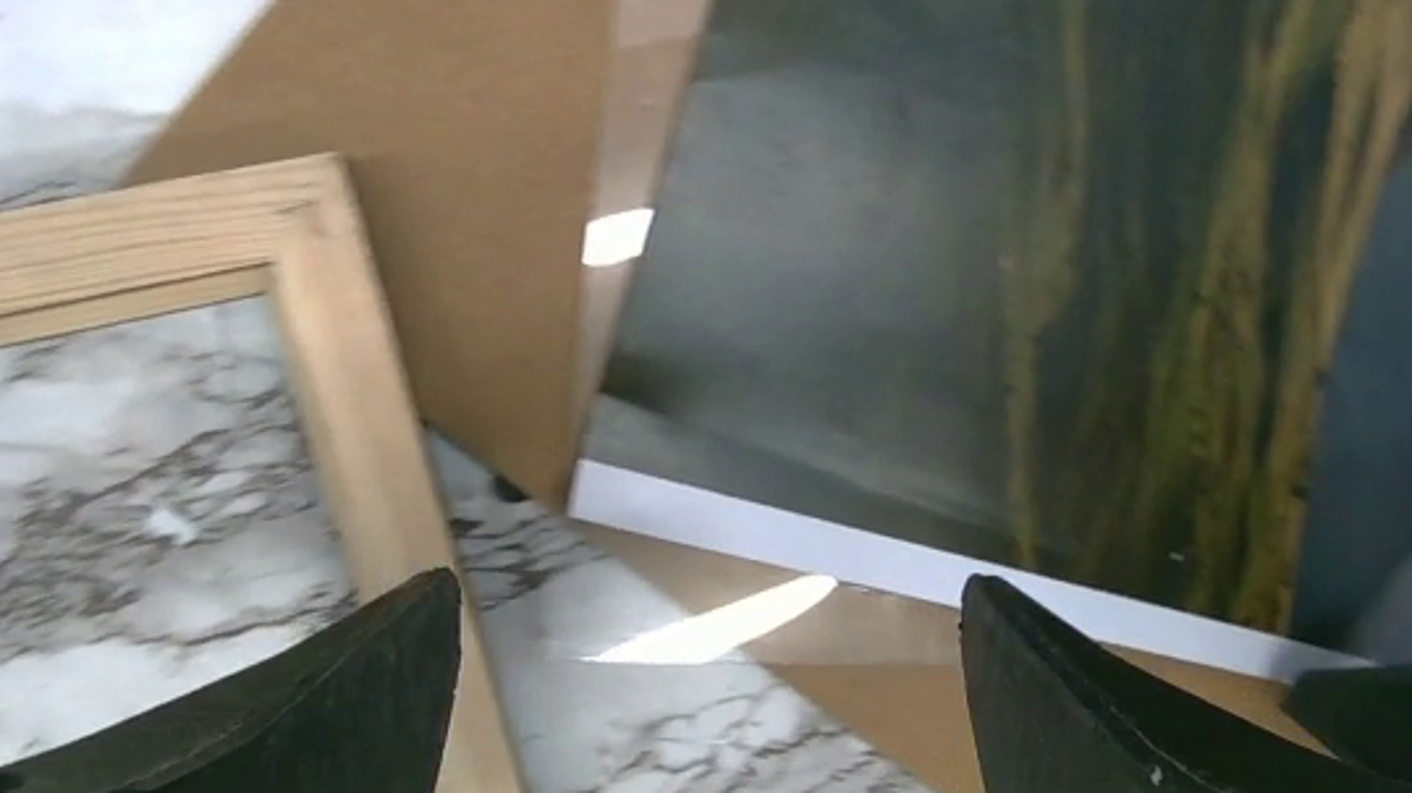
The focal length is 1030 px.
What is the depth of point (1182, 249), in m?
0.246
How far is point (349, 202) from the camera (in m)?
0.176
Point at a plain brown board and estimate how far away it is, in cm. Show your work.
Pixel: (436, 51)
Opposite edges: (168, 125), (596, 165)
Span in pixels = sqrt((596 - 168)^2 + (165 - 125)^2) = 430 px
Physical span: about 7.5 cm
Depth = focal length * physical span / span in pixels = 1030 * 7.5 / 430 = 18.0 cm
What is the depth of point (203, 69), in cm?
18.0
